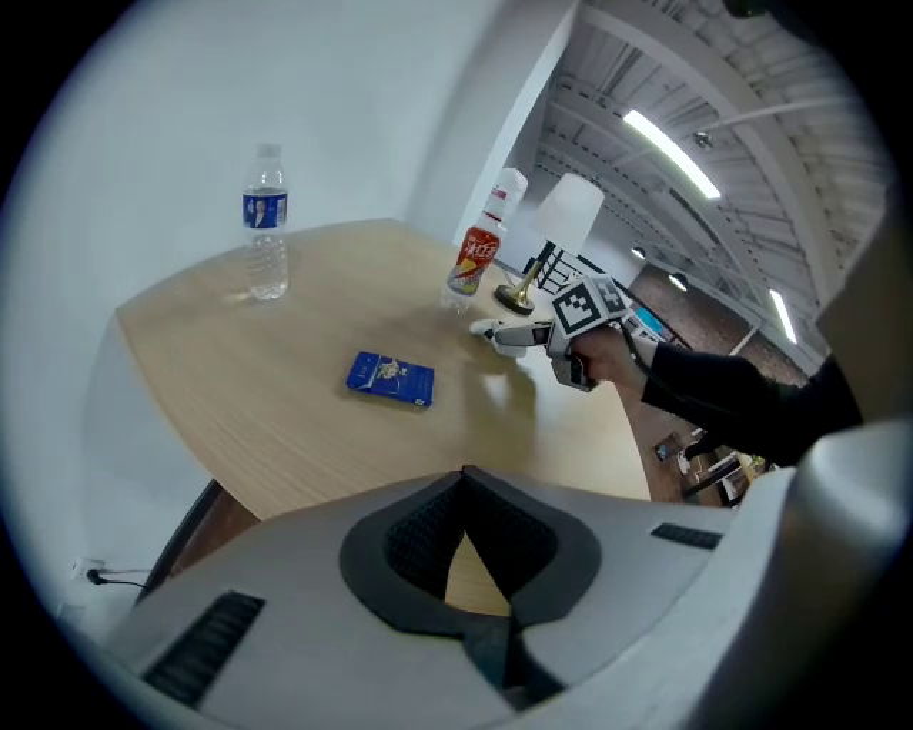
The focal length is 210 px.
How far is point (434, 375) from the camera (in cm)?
30.4
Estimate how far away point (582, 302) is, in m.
0.246
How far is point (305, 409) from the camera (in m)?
0.195
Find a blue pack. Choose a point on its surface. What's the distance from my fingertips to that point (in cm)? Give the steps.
Where the fingertips would meet: at (473, 459), depth ≈ 11.0 cm
Blue pack: at (388, 378), depth ≈ 25.5 cm
Ahead = object depth − fingertip depth = 25.5 − 11.0 = 14.5 cm
Right of the fingertips ≈ -9.4 cm
Down from the fingertips ≈ -3.2 cm
Distance = √(ahead² + right² + down²) = √(14.5² + (-9.4)² + (-3.2)²) = 17.6 cm
